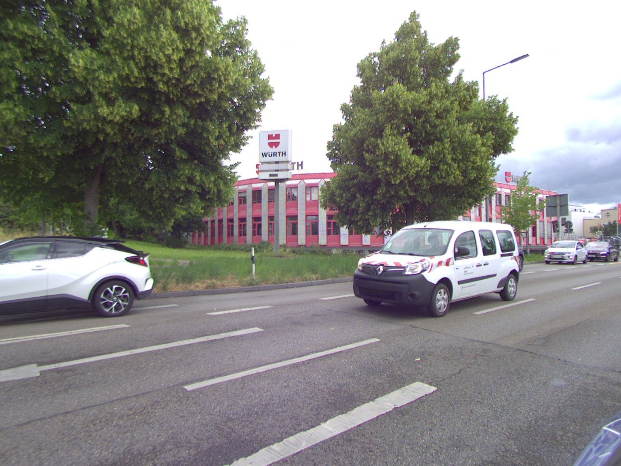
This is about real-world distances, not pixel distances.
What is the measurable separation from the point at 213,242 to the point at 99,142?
38949 mm

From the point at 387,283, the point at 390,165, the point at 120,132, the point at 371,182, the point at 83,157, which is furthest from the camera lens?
the point at 371,182

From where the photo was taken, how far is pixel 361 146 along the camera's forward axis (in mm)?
19377

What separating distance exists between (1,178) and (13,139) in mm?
2483

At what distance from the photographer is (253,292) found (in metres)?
11.2

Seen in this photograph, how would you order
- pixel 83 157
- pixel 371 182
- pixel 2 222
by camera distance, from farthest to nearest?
pixel 2 222, pixel 371 182, pixel 83 157

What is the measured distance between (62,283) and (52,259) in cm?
46

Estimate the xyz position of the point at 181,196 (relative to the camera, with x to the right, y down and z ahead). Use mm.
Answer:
(-4231, -1155, 12952)

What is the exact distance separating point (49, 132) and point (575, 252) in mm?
27517

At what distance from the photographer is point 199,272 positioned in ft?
41.1

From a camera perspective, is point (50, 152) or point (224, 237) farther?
point (224, 237)

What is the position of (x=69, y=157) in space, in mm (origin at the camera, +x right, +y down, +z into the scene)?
(-7057, -2122, 11423)

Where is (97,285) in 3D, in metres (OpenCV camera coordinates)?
(-3.94, 0.94, 7.28)

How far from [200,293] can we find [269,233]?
3083 cm

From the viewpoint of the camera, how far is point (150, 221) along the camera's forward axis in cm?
1430

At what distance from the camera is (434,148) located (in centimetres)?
1713

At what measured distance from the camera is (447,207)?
20.5 meters

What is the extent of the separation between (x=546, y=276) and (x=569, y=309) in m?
7.82

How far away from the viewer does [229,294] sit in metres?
11.0

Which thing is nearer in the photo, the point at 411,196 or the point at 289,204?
the point at 411,196

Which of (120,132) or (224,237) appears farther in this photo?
(224,237)

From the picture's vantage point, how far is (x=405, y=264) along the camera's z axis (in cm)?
751

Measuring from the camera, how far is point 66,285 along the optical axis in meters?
7.02
